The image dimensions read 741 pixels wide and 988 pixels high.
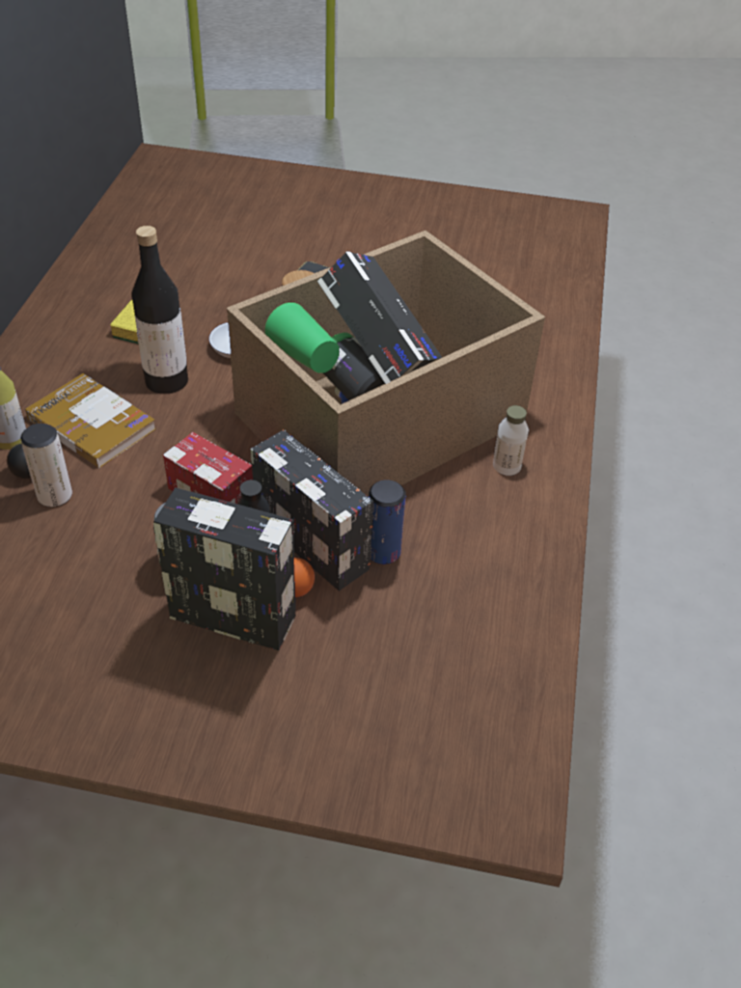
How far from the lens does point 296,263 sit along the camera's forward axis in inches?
82.58

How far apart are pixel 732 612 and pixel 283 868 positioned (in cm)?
120.5

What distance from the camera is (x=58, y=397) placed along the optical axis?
1.760 meters

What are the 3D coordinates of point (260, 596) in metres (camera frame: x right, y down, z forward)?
(-0.144, 0.135, 1.365)

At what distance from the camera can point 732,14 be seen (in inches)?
176.26

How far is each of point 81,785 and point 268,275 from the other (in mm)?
1116

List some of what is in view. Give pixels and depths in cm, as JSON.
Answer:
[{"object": "box", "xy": [205, 469], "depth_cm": 157.7}, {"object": "bottle", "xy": [510, 442], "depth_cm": 164.6}]

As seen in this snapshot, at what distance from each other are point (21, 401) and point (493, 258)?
979 mm

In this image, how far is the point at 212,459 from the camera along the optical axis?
1592 millimetres

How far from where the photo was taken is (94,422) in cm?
172.0

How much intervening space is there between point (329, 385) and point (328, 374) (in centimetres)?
20.2

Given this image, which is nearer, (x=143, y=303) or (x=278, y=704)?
(x=278, y=704)

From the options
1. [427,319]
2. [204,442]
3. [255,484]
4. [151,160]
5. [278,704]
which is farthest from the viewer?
[151,160]

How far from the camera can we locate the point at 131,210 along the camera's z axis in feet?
7.264

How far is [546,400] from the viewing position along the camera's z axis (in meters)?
1.830

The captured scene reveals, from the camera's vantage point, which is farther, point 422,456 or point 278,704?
point 422,456

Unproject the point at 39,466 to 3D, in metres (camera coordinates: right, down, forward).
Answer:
(-0.494, -0.041, 1.546)

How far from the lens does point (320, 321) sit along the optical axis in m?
1.754
